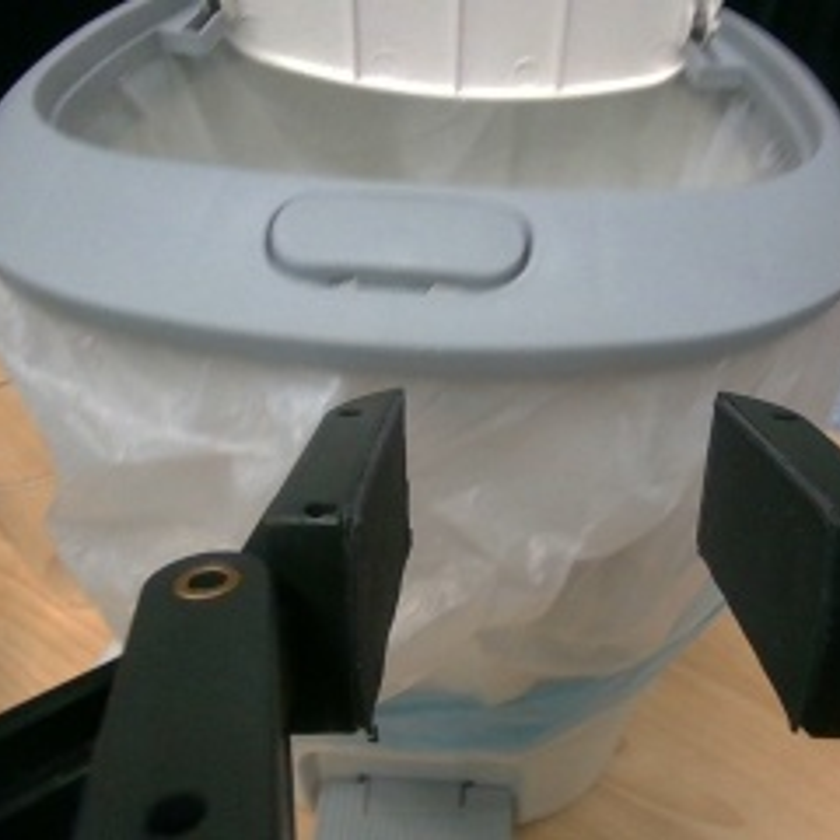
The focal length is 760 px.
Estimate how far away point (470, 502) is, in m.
0.127
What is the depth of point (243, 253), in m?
0.116
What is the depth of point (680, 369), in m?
0.117
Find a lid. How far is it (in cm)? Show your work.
Position in the image: (439, 47)
Endpoints: (243, 49), (684, 49)
Size in the image = 684 − 243 = 441 px
Physical size ≈ 13.8 cm
Distance from the camera = focal length × physical size ÷ size in the image = 760 × 13.8 ÷ 441 = 23.8 cm
